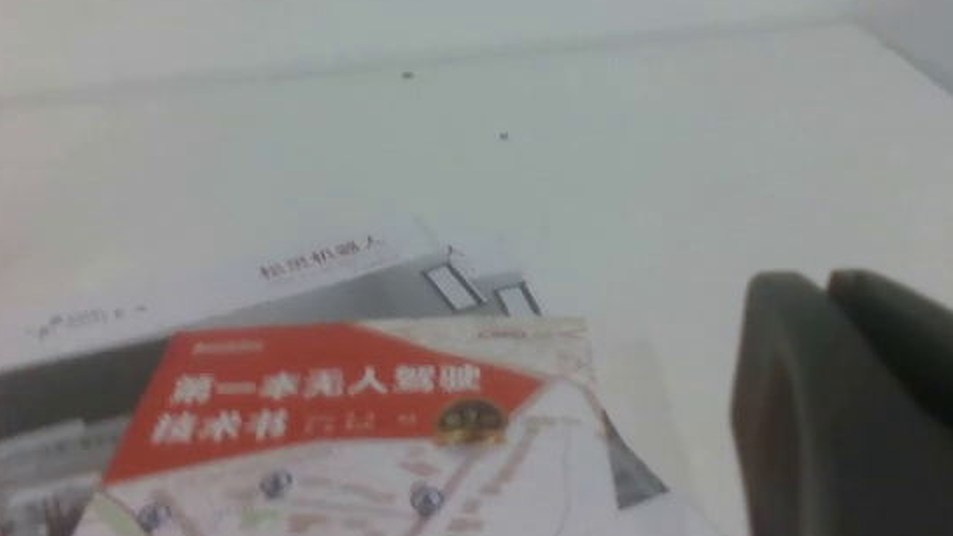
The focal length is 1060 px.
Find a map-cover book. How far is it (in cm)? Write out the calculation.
Position in the image: (451, 438)
Edge pixels: (125, 439), (612, 439)
Size in the image = 612 - 125 = 487 px
Real size ≈ 17.8 cm
Distance = focal length × real size / size in the image = 1060 × 17.8 / 487 = 38.7 cm
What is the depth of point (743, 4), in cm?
78.7
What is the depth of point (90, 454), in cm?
41.6
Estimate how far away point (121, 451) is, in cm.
39.3
